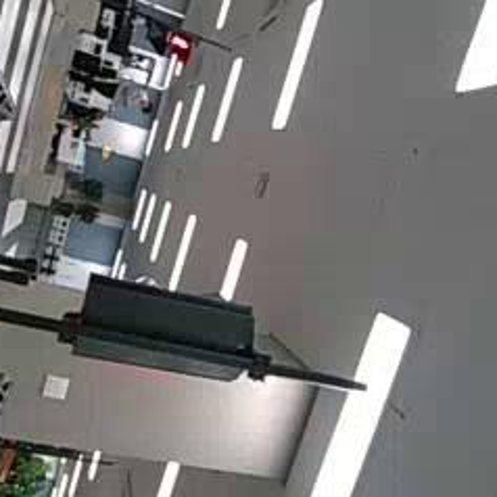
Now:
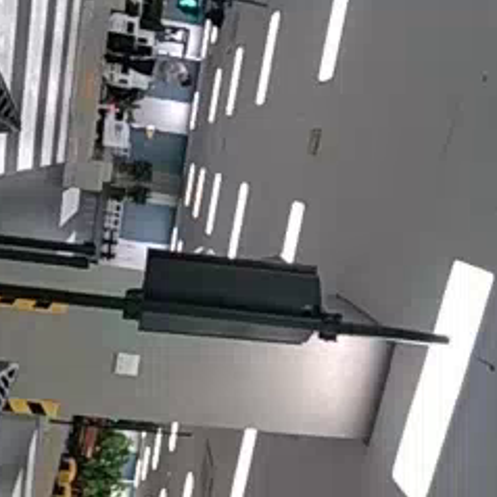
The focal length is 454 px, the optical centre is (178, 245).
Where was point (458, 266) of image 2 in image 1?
[380, 318]
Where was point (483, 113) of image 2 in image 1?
[413, 182]
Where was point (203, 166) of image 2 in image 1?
[154, 192]
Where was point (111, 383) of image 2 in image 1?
[37, 405]
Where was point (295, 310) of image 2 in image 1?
[229, 348]
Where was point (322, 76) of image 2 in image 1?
[276, 124]
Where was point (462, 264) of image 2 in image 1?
[384, 316]
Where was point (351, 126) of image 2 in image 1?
[298, 175]
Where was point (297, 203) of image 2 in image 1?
[241, 241]
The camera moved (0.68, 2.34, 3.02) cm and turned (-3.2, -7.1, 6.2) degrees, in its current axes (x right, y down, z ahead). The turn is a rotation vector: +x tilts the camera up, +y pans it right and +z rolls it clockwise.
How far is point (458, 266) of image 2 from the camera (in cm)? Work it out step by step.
Match in image 1: (380, 318)
Lens distortion: small
With the camera's turn undone = (380, 318) rotated by (3.2, 7.1, -6.2) degrees = (456, 270)
Shift in y = 270 − 266 = 4 px, too small to triangulate
Depth ≈ 217.6 cm
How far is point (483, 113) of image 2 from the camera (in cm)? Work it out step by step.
Match in image 1: (413, 182)
Lens distortion: small
With the camera's turn undone = (413, 182) rotated by (3.2, 7.1, -6.2) degrees = (482, 119)
Shift in y = 119 − 113 = 6 px, too small to triangulate
Depth ≈ 214.2 cm
